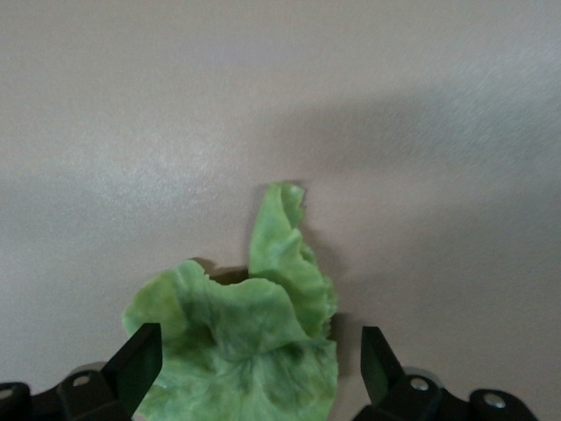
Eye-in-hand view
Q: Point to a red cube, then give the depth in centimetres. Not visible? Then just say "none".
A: none
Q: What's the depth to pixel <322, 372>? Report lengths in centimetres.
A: Around 15.2 cm
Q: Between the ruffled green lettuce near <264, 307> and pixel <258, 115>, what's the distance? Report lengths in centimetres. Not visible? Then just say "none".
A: Around 8.0 cm
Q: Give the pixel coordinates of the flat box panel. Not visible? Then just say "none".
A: none
